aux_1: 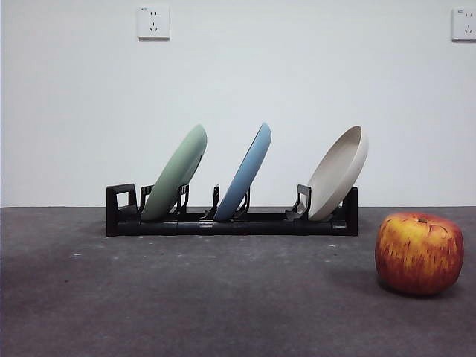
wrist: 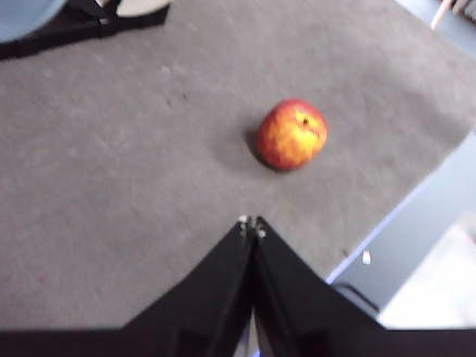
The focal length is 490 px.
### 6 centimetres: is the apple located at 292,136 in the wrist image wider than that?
yep

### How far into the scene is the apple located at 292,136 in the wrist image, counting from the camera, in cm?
51.1

